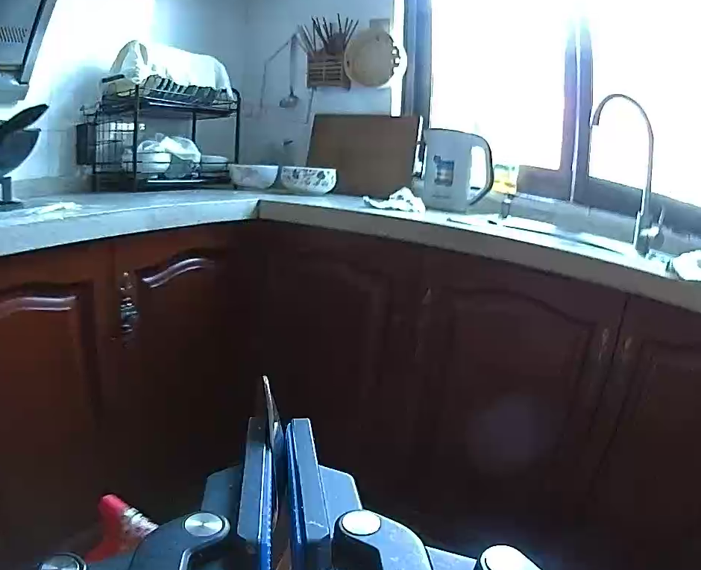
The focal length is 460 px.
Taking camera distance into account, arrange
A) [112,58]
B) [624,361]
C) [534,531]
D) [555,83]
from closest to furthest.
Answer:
[624,361], [534,531], [112,58], [555,83]

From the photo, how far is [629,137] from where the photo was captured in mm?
1151

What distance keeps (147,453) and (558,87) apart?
153.4cm

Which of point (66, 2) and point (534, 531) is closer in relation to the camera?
point (534, 531)

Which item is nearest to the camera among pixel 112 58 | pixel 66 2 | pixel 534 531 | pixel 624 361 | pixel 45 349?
pixel 45 349

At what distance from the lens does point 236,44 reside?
5.220ft

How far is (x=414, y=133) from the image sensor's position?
1.39m

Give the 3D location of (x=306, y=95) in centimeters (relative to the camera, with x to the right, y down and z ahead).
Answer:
(-13.9, -68.2, 155.7)

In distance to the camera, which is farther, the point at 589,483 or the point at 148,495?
the point at 148,495

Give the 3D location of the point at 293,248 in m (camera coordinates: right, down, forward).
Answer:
(-0.127, -0.081, 1.024)

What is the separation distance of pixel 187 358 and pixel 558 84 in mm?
1335

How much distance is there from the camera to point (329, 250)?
0.98 meters

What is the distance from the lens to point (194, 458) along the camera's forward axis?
1.03 metres

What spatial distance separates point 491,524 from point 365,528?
3.323 feet

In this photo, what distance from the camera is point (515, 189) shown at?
1336mm

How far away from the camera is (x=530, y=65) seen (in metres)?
1.29

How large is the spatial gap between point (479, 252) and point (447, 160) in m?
0.48

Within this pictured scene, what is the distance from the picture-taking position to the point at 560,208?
124.4 centimetres

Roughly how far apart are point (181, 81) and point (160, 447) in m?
0.98

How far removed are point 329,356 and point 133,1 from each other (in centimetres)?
125.3

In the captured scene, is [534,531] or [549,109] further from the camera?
[549,109]

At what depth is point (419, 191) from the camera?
4.523 ft

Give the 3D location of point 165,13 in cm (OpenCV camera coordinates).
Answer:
(-58.0, -94.3, 127.6)
